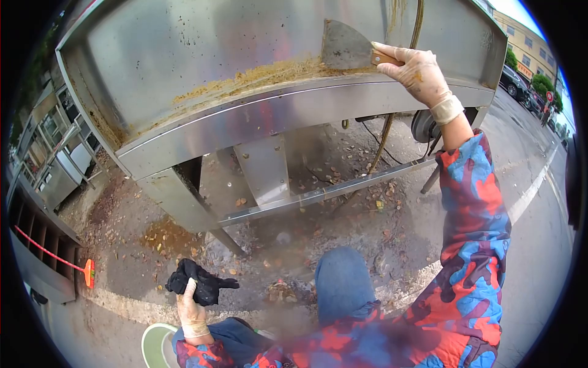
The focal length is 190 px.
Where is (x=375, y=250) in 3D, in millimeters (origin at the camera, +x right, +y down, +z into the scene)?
(427, 357, 871)

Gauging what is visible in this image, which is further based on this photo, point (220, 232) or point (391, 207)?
point (391, 207)

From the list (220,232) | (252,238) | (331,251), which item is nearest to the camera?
(331,251)

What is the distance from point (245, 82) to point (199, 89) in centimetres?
8.7

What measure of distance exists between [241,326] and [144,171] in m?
0.666

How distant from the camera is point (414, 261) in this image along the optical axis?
0.788m

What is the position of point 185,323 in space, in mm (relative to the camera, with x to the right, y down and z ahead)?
(-234, 305, 267)

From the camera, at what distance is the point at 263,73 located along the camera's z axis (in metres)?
0.291

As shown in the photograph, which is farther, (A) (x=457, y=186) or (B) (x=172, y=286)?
(B) (x=172, y=286)

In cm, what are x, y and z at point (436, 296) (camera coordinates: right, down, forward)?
(20.5, 16.3, 17.0)

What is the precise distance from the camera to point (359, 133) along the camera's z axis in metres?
1.418

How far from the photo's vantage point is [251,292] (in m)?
0.780

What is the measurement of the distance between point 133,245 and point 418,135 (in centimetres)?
179.4

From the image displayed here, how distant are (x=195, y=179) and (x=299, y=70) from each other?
0.631 meters

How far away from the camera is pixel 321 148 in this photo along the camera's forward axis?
1.346m

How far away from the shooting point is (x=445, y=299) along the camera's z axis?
5.95 inches

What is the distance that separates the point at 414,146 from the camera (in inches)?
50.45

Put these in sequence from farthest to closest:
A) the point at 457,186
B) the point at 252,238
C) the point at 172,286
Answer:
the point at 252,238
the point at 172,286
the point at 457,186

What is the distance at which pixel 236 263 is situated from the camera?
0.884 meters

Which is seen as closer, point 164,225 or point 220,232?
point 220,232

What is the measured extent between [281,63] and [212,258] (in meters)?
0.982

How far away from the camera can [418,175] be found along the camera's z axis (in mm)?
1110

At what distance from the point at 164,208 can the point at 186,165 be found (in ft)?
1.120
